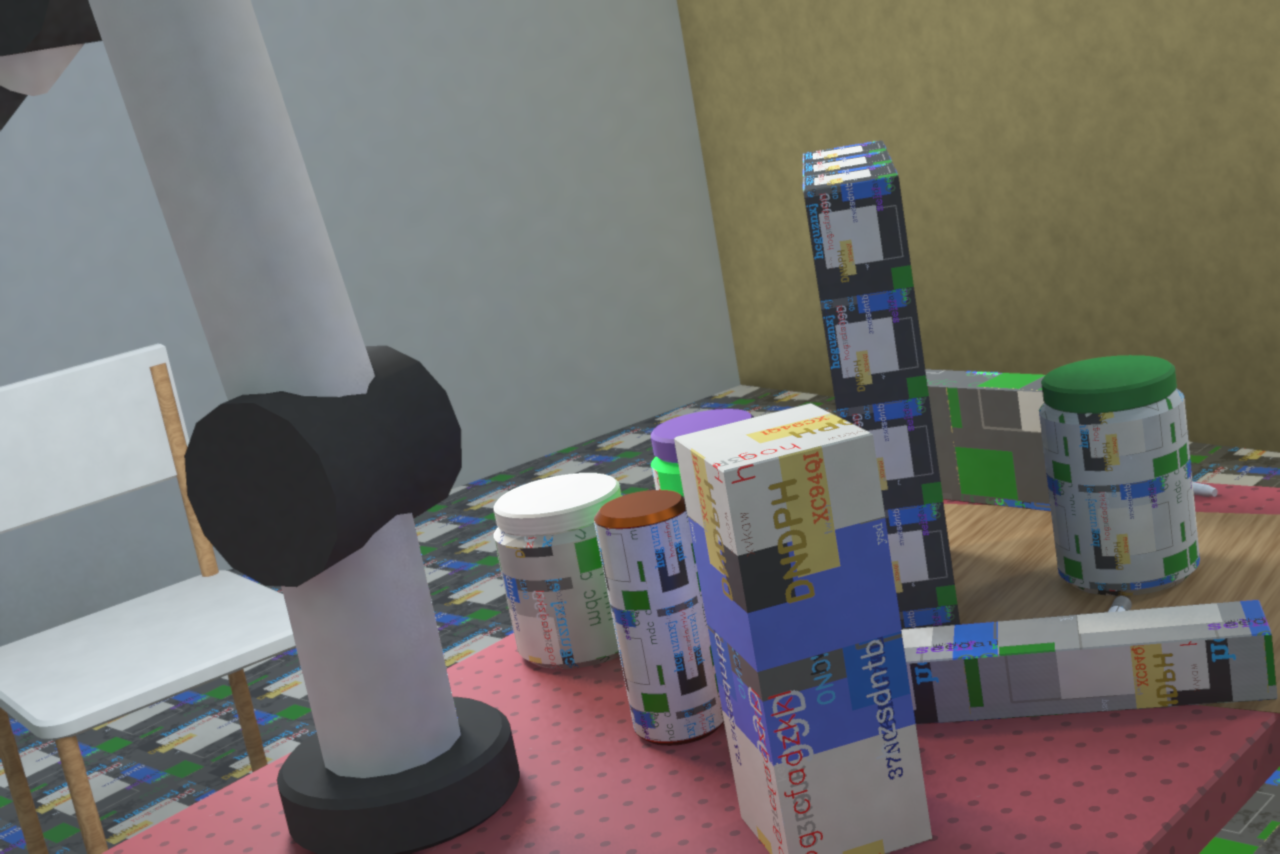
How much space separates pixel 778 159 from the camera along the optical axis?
16.080 feet

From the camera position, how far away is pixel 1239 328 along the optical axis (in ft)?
12.52

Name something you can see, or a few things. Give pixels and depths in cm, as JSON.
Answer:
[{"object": "can", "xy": [659, 617], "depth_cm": 90.4}, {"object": "box", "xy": [882, 361], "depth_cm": 93.4}]

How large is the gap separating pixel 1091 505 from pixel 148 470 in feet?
6.57

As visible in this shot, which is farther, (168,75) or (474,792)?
(474,792)

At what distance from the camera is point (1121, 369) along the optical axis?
1017mm

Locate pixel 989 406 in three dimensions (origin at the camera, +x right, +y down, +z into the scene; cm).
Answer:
(24.8, -1.5, 119.3)

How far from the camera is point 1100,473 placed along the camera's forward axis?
994 millimetres

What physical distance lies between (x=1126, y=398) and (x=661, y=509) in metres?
0.29

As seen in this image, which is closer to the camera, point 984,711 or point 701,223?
point 984,711

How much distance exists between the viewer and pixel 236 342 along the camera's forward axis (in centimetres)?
82.5

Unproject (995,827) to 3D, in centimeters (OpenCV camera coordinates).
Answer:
(16.6, 18.7, 78.4)

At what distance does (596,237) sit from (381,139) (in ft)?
2.47

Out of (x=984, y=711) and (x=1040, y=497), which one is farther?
(x=1040, y=497)

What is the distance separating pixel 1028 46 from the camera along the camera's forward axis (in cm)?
406.0

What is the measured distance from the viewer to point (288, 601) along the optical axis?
86.9 cm

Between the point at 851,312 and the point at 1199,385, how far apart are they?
10.658 ft

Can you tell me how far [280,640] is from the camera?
2435 mm
